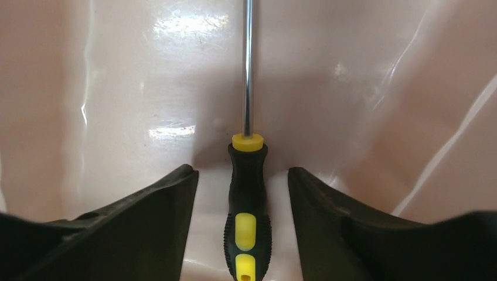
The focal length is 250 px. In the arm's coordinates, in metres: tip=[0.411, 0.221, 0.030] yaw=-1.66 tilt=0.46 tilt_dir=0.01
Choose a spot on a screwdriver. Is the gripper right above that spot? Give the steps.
Screwdriver: at (247, 228)
Spot straight below the gripper: (242, 170)
Offset right in the image ~ 0.004 m
Offset up in the image ~ -0.026 m
Image right, in the arm's axes = (cos(yaw), sin(yaw)) = (cos(-1.66), sin(-1.66)) = (-0.089, -0.996)
Image up, in the arm's axes = (-sin(yaw), cos(yaw)) = (0.996, -0.089)
Move = offset right * image right + offset up * image up = 0.004 * (-0.089, -0.996) + (-0.026) * (0.996, -0.089) = (-0.026, -0.002) m
Goal = tip + move = (0.411, 0.221) + (-0.026, -0.002) = (0.385, 0.219) m
Distance to move = sqrt((-0.026)**2 + (-0.002)**2) = 0.026 m
Lined up (within 0.02 m)? 0.026 >= 0.02, so no
